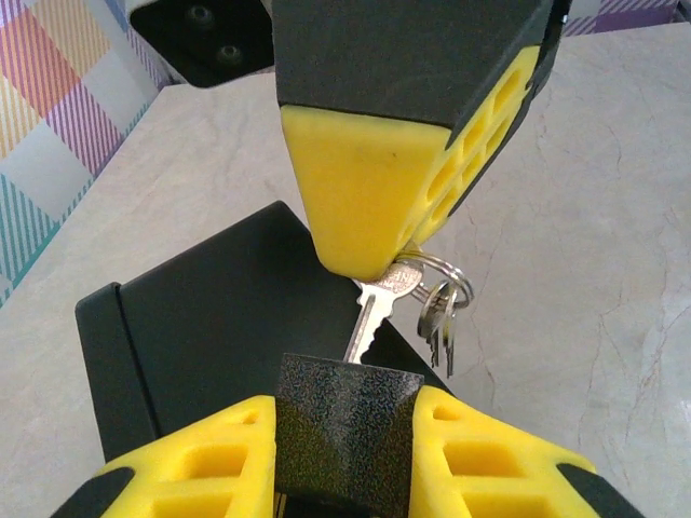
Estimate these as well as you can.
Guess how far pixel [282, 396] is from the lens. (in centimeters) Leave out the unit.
8.8
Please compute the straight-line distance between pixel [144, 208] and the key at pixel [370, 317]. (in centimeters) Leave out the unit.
44.7
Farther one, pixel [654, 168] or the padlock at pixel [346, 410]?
pixel [654, 168]
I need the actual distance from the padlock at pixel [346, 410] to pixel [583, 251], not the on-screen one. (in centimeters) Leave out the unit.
30.5
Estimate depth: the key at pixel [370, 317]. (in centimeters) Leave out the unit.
10.2
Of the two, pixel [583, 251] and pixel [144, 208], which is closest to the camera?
pixel [583, 251]
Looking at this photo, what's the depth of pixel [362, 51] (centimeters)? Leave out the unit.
8.0
